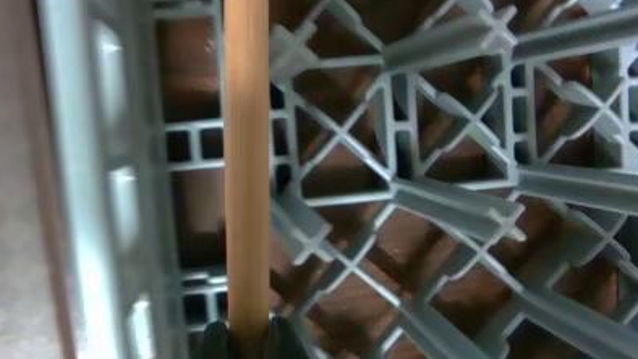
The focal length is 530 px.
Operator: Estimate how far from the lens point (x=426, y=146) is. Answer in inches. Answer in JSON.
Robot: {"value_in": 9.0}
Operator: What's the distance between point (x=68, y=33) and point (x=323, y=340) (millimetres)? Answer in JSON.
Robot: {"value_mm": 169}
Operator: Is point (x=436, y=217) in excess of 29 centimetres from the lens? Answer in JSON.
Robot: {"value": false}
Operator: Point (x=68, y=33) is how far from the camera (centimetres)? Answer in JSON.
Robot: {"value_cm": 11.2}
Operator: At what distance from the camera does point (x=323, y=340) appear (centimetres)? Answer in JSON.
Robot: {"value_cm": 23.3}
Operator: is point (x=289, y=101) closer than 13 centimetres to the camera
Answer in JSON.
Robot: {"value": false}
